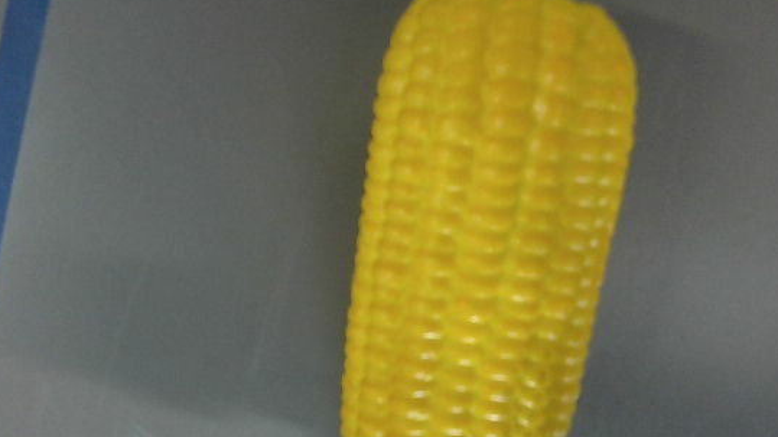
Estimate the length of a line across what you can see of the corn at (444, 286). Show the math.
Physical span ≈ 4.6 cm
Edges: (354, 275), (596, 307)
Apparent span = √((596 − 354)² + (307 − 275)²) = 244 px
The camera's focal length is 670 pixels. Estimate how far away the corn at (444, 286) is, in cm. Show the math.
Depth = focal length × physical span ÷ apparent span = 670 × 4.6 ÷ 244 = 12.6 cm
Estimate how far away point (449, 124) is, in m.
0.115
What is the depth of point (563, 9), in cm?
11.6
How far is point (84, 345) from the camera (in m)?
0.173
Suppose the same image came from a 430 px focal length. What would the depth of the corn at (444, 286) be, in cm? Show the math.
Depth = focal length × physical span ÷ apparent span = 430 × 4.6 ÷ 244 = 8.1 cm
